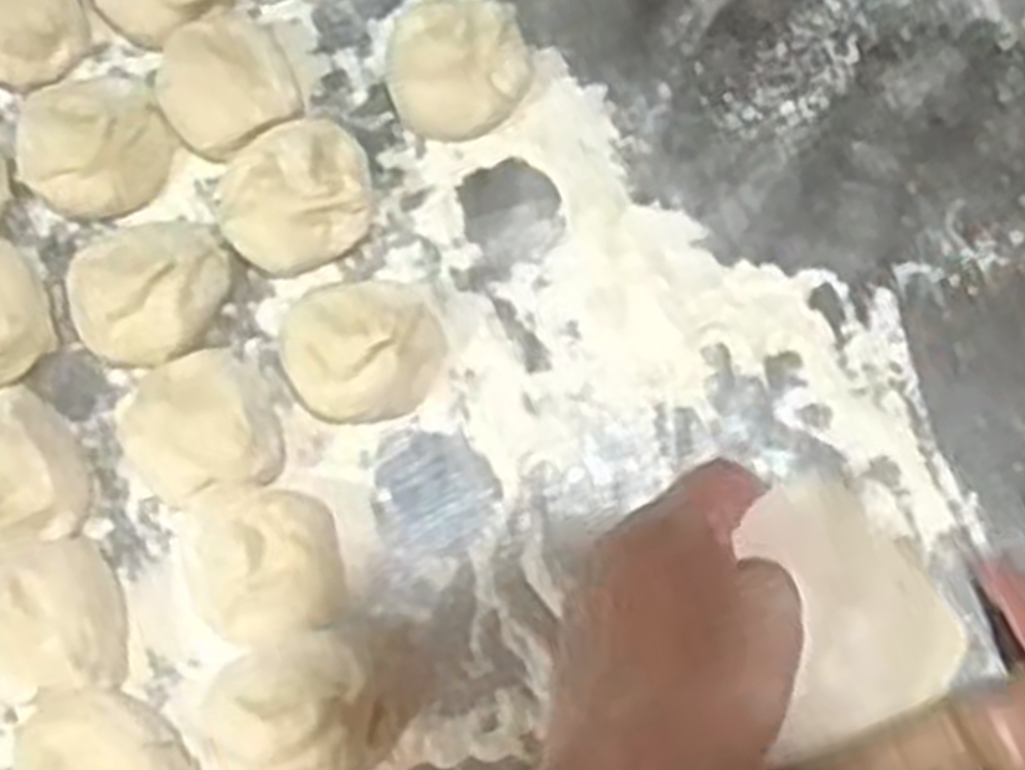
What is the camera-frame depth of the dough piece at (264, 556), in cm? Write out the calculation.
Edge pixels: (182, 566), (344, 566)
Real size across the line of sight ≈ 5.3 cm
Apparent size = 344 − 182 = 162 px
Focal length ≈ 1390 px
Distance = focal length × real size / apparent size = 1390 × 5.3 / 162 = 45.5 cm
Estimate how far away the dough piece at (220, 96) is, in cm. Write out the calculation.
Edge pixels: (163, 116), (282, 45)
Real size across the line of sight ≈ 5.1 cm
Apparent size = √((282 − 163)² + (116 − 45)²) = 139 px
Distance = focal length × real size / apparent size = 1390 × 5.1 / 139 = 51.0 cm
